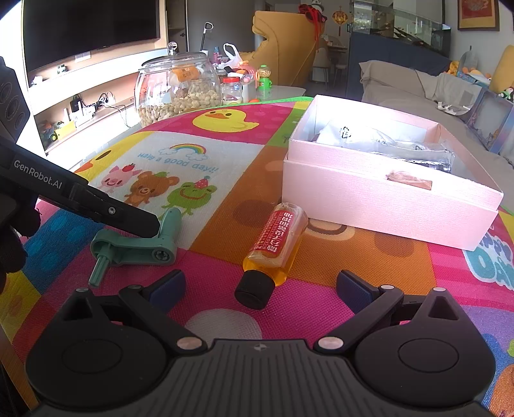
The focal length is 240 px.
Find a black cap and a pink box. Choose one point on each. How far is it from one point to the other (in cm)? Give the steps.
Black cap: at (256, 287), depth ≈ 13.1 cm
Pink box: at (341, 186), depth ≈ 17.6 cm
Difference in the image plane ≈ 9.1 cm
Depth difference = 17.6 − 13.1 = 4.5 cm
Straight-line distance = √(difference in the image plane² + depth difference²) = √(9.1² + 4.5²) = 10.2 cm
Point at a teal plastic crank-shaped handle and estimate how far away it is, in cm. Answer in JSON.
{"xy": [113, 249], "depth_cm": 15.1}
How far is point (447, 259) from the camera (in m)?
0.161
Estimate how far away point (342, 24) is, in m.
3.494
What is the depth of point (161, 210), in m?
0.217
